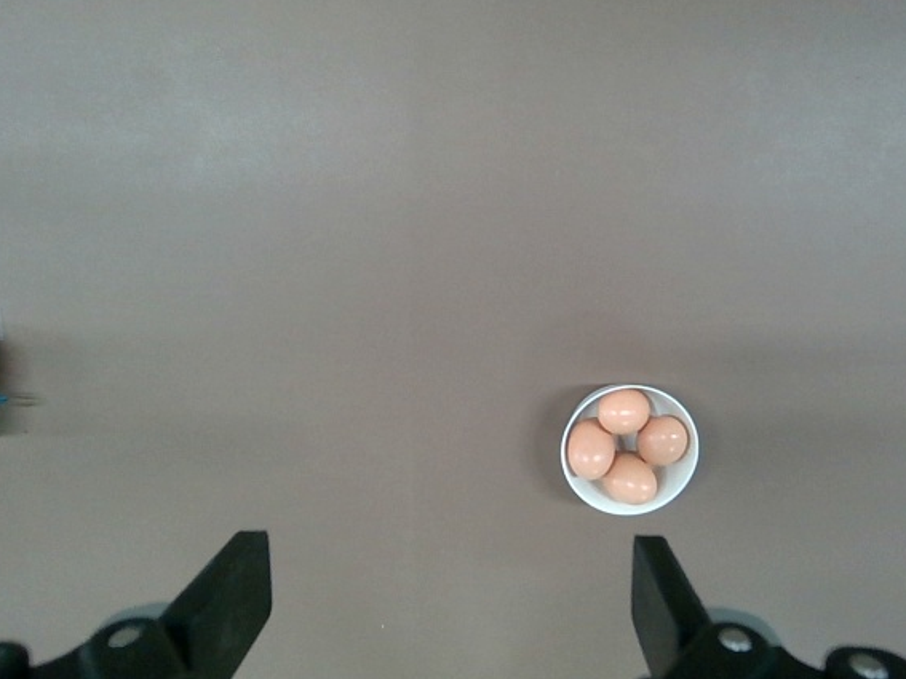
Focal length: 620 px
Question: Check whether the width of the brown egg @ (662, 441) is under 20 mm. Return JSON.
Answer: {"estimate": false}

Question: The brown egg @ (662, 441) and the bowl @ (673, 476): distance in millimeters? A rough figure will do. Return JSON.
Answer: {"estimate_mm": 39}

